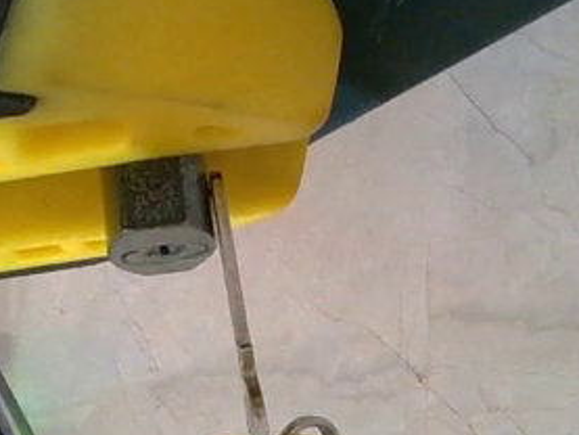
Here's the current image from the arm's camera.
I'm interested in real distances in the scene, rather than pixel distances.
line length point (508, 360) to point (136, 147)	0.16m
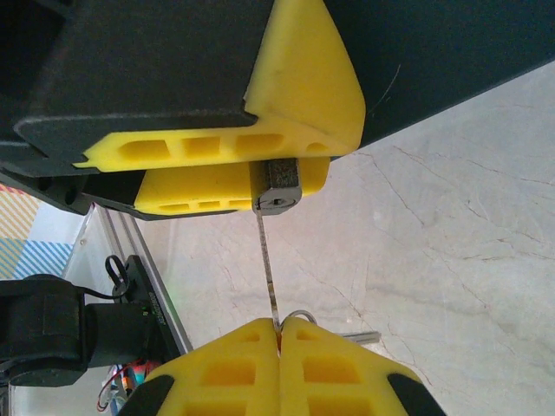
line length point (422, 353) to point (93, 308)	0.30m
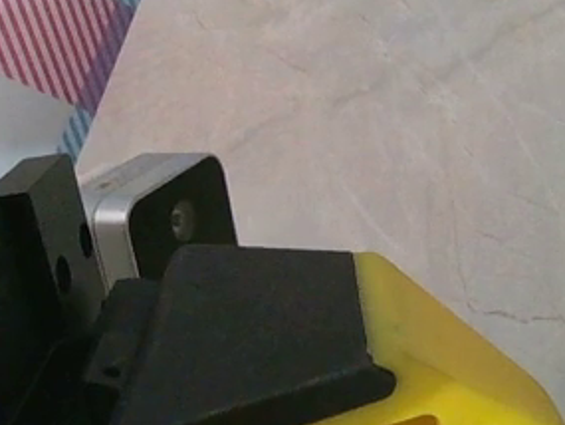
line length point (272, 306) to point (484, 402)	0.03m
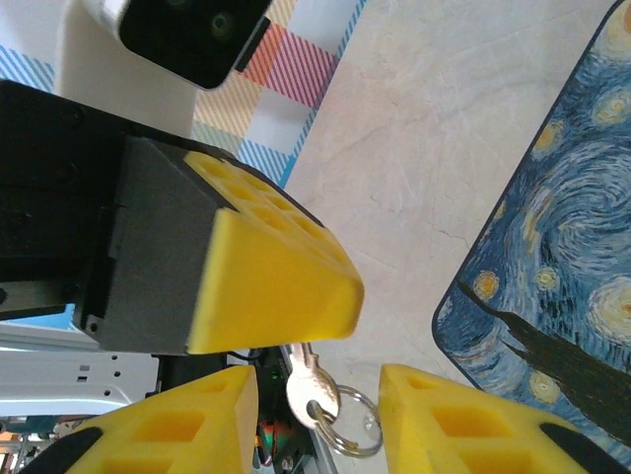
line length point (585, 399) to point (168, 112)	0.18m
